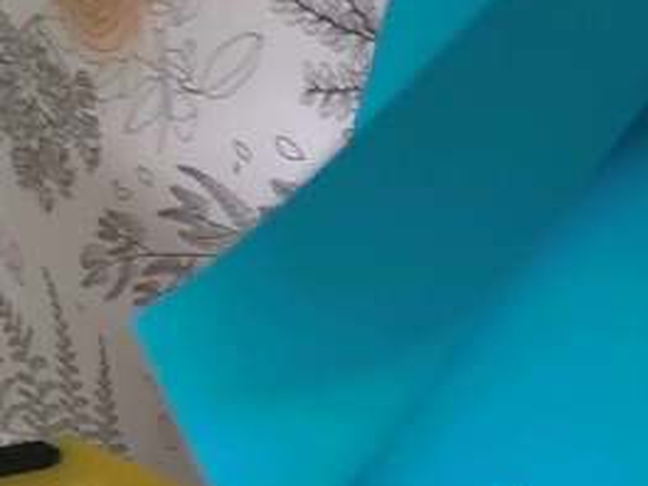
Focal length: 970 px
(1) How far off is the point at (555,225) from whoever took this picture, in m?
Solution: 0.13 m
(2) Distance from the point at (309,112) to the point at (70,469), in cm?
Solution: 7 cm
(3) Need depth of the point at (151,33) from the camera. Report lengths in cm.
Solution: 19 cm
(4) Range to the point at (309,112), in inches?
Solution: 6 in
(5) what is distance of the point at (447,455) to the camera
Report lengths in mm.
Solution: 149 mm
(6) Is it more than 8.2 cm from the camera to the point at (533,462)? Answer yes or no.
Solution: Yes
